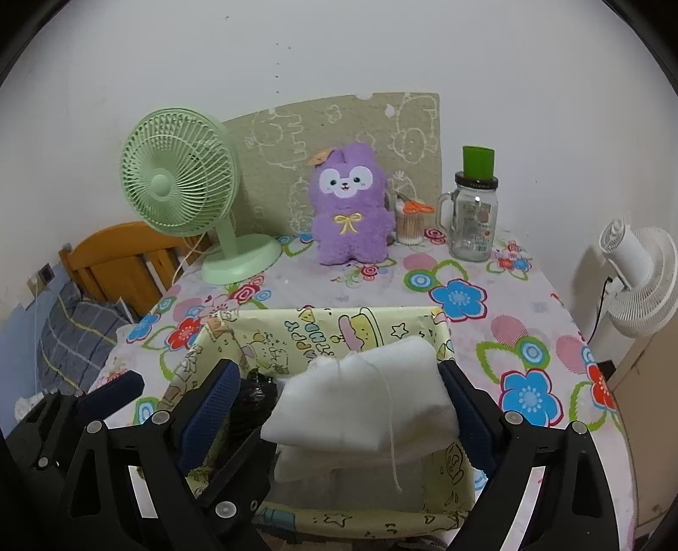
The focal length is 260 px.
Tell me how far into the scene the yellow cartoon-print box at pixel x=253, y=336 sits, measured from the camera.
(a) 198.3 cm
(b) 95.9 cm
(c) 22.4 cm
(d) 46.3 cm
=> (c)
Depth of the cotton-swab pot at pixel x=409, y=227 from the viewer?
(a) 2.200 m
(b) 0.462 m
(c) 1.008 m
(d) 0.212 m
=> (b)
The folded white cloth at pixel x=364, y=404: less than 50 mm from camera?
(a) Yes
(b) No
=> (b)
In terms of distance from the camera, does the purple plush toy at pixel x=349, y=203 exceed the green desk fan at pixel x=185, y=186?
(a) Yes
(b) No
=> (a)
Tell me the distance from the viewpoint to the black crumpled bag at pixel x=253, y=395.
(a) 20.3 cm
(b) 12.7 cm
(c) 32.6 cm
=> (a)
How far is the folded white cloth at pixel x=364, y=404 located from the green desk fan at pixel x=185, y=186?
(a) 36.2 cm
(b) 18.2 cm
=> (a)
